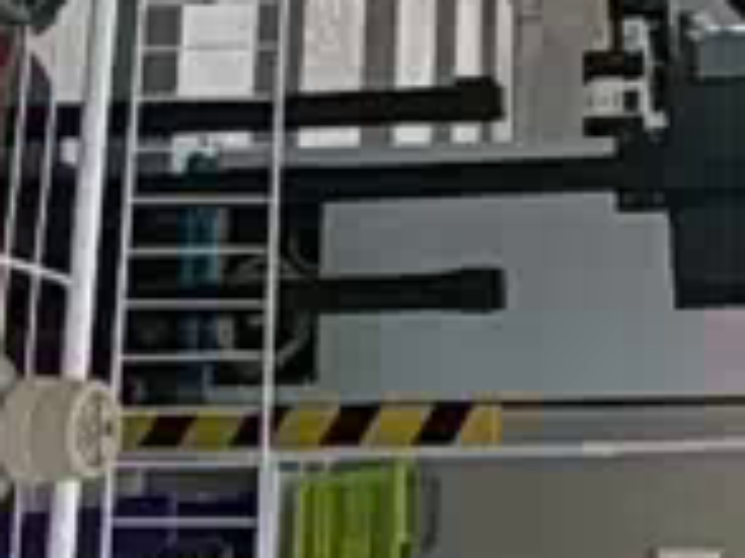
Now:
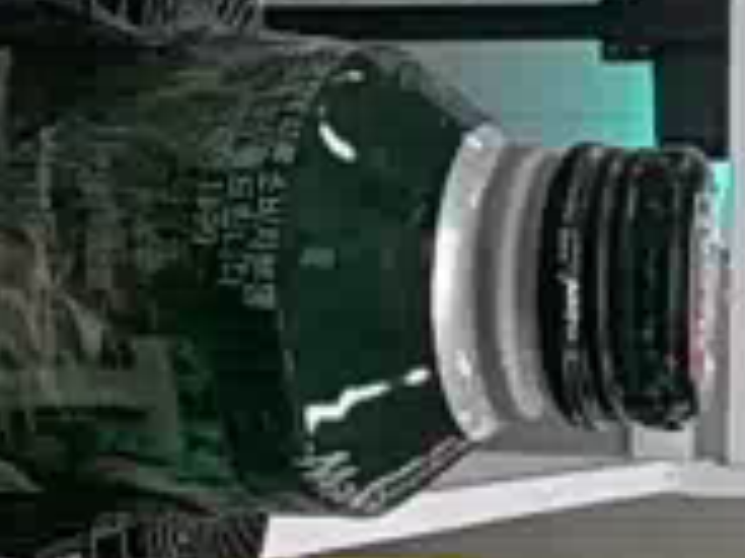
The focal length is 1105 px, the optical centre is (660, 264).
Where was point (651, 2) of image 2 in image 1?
[664, 151]
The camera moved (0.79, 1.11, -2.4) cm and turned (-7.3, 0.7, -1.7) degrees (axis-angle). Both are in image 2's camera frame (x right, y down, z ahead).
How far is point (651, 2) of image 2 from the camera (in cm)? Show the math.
Match in image 1: (664, 151)
Lens distortion: small
Without the rotation = (664, 151) rotated by (7.3, -0.7, 1.7) degrees = (656, 6)
Disparity in x = 656 - 651 = 5 px, too small to triangulate
Depth by eye ~ 146.5 cm
